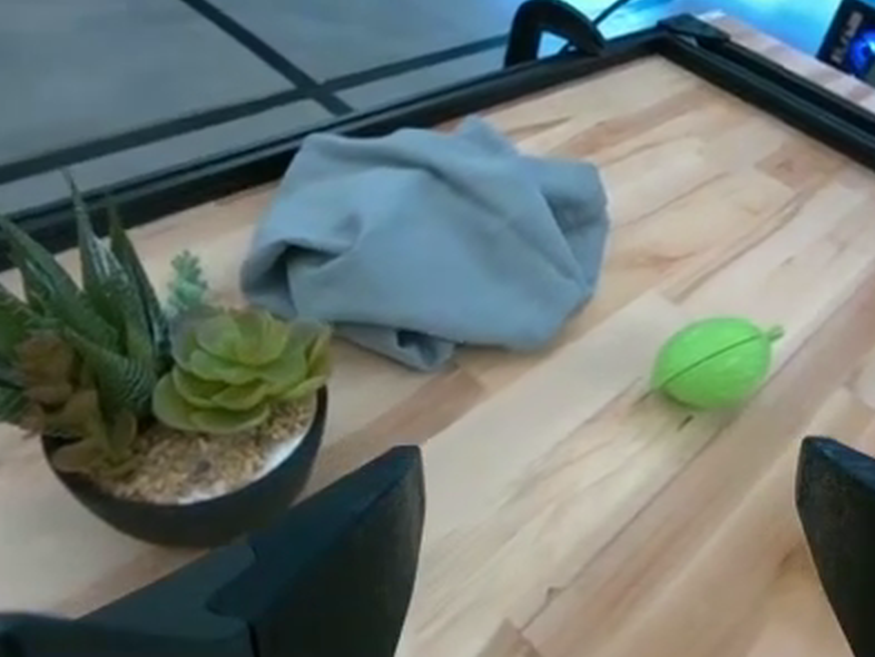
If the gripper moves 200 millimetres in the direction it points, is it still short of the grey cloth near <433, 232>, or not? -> yep
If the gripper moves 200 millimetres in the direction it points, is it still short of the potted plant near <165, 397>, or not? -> nope
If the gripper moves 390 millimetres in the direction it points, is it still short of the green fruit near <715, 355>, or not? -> nope
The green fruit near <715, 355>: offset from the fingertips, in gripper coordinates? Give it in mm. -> right 83 / down 82 / forward 271
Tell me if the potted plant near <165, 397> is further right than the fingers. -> nope
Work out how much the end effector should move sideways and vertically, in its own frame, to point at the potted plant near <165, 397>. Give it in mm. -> left 149 / down 52
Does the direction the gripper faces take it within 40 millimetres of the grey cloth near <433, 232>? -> nope
